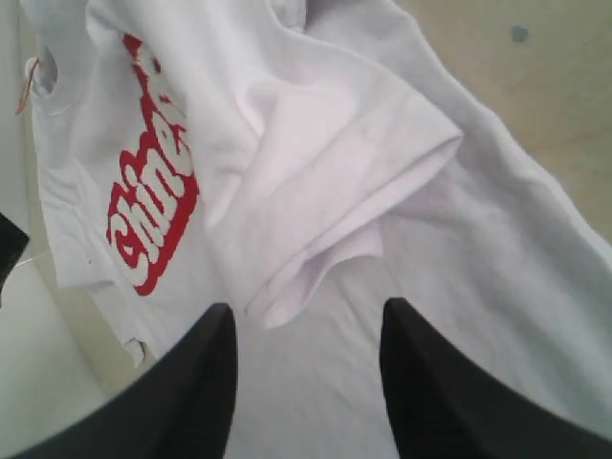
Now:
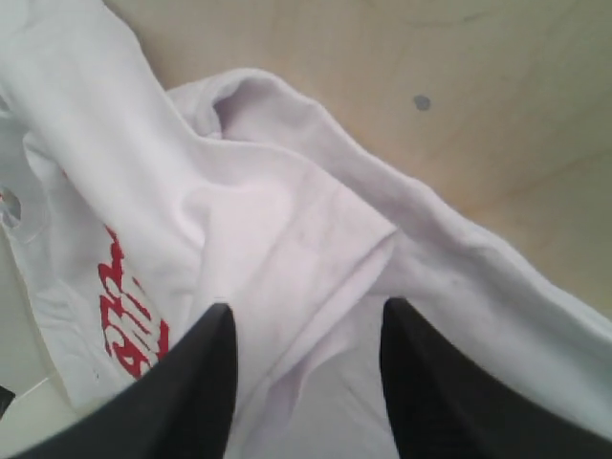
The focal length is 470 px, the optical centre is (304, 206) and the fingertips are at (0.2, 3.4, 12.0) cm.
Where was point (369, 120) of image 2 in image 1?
[459, 42]
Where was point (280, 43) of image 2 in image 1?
out of view
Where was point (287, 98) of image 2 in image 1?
[380, 7]
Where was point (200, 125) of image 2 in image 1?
[287, 14]
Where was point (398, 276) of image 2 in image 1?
[439, 201]
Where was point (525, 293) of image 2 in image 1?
[562, 230]
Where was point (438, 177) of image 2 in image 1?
[512, 111]
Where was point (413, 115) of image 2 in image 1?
[507, 45]
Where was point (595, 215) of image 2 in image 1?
out of view
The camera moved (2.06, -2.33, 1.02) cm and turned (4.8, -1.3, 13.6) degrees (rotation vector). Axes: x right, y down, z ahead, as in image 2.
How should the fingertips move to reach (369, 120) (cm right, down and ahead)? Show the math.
In image 1: (459, 42)
Lens distortion: small
Corrected for the turn = (459, 42) rotated by (-4.8, 1.3, -13.6) degrees = (429, 52)
Shift in y = 52 - 120 = -68 px
Pixels from centre = 52 - 206 = -154 px
Depth = (focal length * move down - pixels from centre * move ahead) / shift = (470 * (-2.33) - (-154) * 1.02) / (-68) = (-1095.1 - (-157.08)) / (-68) = -938.02 / (-68) = 13.8 cm
Right of the camera = (x - centre x) * depth / focal length = (369 - 304) * 13.8 / 470 = 1.9 cm
Down from the camera = (y - centre y) * depth / focal length = (120 - 206) * 13.8 / 470 = -2.5 cm
Offset = (right, down, depth) - fingertips = (1.9, -2.5, 13.8) - (0.2, 3.4, 12.0) = (1.7, -5.9, 1.8) cm
Between the fingers? no
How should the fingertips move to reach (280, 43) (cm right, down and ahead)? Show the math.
In image 1: out of view, so can't triangulate
Estimated depth ~ 15.3 cm
Right of the camera = (x - centre x) * depth / focal length = (280 - 304) * 15.3 / 470 = -0.8 cm
Down from the camera = (y - centre y) * depth / focal length = (43 - 206) * 15.3 / 470 = -5.3 cm
Offset = (right, down, depth) - fingertips = (-0.8, -5.3, 15.3) - (0.2, 3.4, 12.0) = (-1.0, -8.7, 3.3) cm
Between the fingers? no
